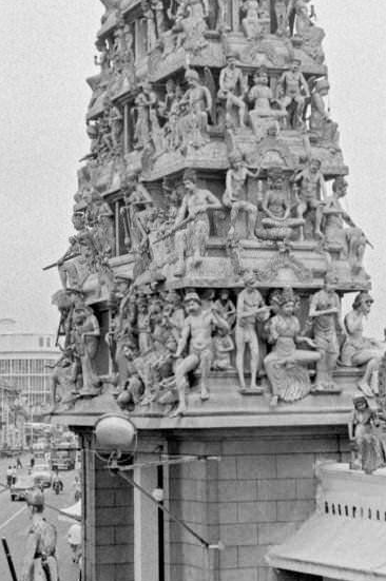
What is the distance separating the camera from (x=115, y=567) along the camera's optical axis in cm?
2833

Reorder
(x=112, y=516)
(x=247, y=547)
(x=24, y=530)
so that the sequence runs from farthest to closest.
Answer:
(x=24, y=530), (x=112, y=516), (x=247, y=547)

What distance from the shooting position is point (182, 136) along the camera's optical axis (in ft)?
82.2

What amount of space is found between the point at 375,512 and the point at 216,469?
3449mm

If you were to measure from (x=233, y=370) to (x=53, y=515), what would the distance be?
40.0 metres

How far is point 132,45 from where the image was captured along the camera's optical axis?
29.0 metres

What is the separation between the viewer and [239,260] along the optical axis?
23.8 m

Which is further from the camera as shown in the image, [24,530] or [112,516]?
[24,530]

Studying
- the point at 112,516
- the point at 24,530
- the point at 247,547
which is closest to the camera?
the point at 247,547

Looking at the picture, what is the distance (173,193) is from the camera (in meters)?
25.3

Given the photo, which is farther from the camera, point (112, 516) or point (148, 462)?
point (112, 516)

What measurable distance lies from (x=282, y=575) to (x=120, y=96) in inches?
465

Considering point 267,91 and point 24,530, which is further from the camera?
point 24,530

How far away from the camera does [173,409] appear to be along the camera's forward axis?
920 inches

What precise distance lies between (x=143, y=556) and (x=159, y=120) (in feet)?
30.9

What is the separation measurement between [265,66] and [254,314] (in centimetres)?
546

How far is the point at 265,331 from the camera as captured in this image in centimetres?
2377

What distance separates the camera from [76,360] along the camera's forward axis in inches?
1175

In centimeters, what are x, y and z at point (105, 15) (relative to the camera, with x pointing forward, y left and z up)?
(3089, 223, 707)

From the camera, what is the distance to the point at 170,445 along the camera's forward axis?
24234 millimetres

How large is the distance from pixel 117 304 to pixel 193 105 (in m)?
5.23

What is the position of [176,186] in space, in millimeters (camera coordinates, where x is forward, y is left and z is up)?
(25399, 343, 2192)

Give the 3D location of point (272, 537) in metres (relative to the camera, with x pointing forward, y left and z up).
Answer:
(23.09, -1.50, -4.64)
